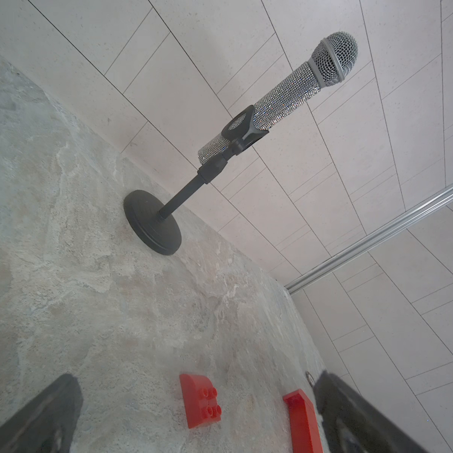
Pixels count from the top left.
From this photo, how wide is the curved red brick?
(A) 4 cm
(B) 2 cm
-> (A)
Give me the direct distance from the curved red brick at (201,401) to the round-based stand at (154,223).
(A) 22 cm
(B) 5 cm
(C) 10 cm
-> (A)
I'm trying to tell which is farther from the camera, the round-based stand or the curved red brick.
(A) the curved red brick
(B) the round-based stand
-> (B)
